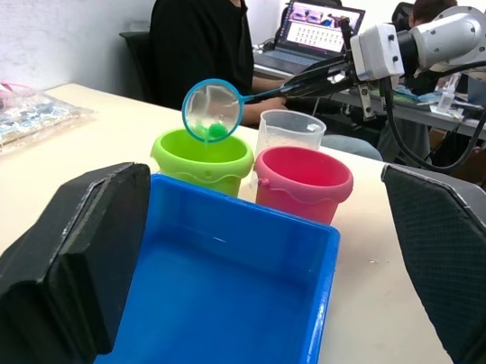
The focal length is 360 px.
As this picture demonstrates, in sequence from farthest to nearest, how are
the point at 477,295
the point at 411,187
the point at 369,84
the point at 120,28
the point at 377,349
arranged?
the point at 120,28 > the point at 369,84 > the point at 377,349 > the point at 411,187 > the point at 477,295

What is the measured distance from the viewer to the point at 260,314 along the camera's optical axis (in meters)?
0.300

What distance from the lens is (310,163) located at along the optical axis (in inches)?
16.29

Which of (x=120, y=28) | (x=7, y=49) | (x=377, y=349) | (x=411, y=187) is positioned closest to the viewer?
(x=411, y=187)

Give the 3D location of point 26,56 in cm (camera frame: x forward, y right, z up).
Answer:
(71.4, -43.2, 25.1)

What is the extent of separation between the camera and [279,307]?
31.1 centimetres

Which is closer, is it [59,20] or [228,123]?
[228,123]

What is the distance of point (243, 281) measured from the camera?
0.334 meters

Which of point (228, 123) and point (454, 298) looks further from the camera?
point (228, 123)

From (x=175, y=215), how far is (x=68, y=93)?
0.572 metres

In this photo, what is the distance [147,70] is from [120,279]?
3.261 ft

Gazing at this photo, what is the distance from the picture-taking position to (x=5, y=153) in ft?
1.662

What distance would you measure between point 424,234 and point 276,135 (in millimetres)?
359

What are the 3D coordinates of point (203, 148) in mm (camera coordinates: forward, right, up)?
(432, -47, 41)

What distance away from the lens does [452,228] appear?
0.068 meters

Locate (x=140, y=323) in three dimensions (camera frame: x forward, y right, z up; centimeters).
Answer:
(27.2, -8.0, -10.9)

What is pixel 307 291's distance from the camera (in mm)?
328

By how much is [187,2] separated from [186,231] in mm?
741

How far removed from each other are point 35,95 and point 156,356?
22.52 inches

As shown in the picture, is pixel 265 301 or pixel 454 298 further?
pixel 265 301

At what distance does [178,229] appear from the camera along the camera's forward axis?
0.364 metres

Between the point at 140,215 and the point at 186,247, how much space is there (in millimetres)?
281

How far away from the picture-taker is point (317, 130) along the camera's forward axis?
44.1 centimetres
